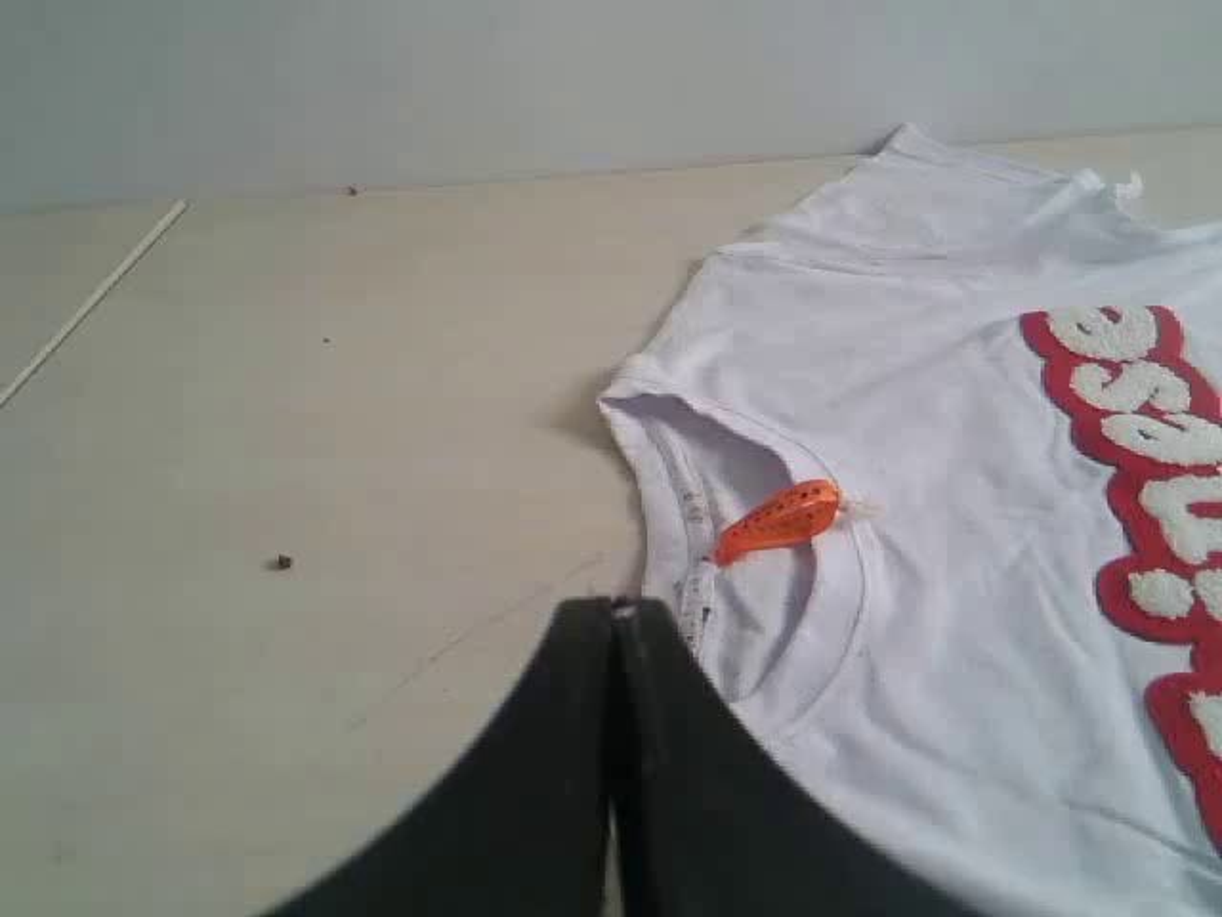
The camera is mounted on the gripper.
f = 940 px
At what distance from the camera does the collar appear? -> approximately 38.5 cm
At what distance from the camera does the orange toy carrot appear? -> approximately 34.4 cm
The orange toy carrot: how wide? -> approximately 1.9 cm
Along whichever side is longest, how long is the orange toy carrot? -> approximately 5.2 cm
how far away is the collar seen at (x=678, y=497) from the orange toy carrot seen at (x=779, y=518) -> approximately 5.3 cm
